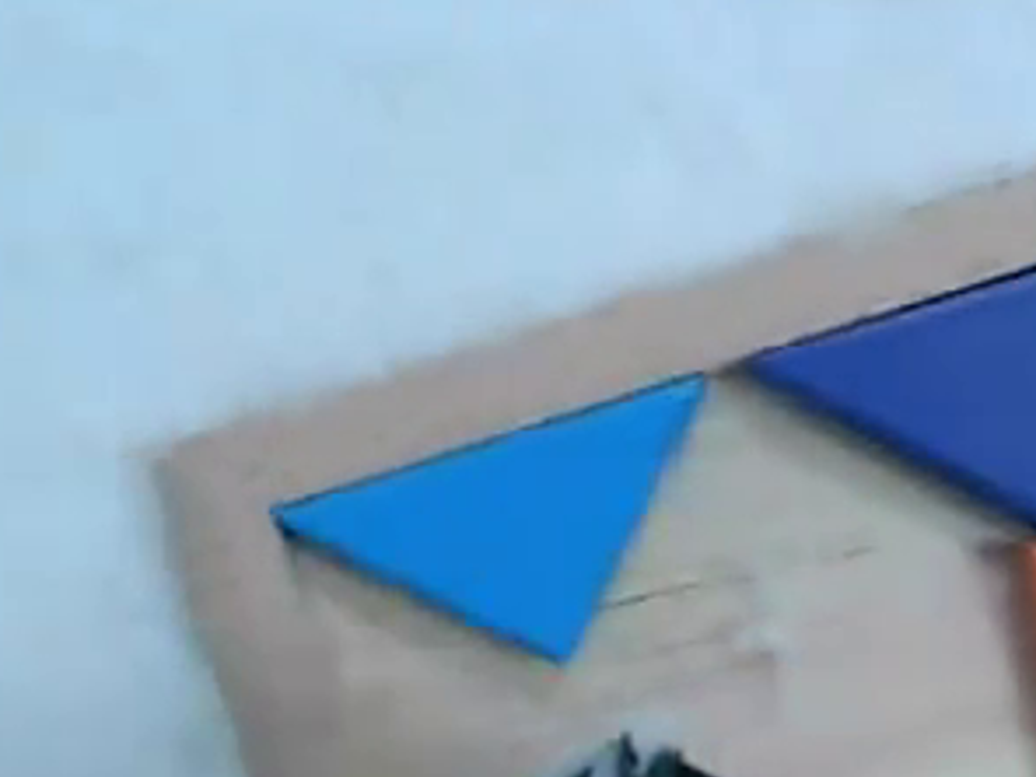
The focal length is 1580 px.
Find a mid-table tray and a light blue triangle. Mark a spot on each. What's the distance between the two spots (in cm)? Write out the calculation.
Mid-table tray: pixel (838, 694), depth ~ 17.3 cm
Light blue triangle: pixel (509, 516), depth ~ 16.6 cm
Offset in the image plane ~ 4.0 cm
Depth offset = 17.3 - 16.6 = 0.7 cm
Distance = sqrt(offset in the image plane**2 + depth offset**2) = sqrt(4.0**2 + 0.7**2) = 4.1 cm
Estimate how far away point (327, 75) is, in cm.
17.3
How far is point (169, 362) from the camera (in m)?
0.174
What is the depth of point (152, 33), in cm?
17.3
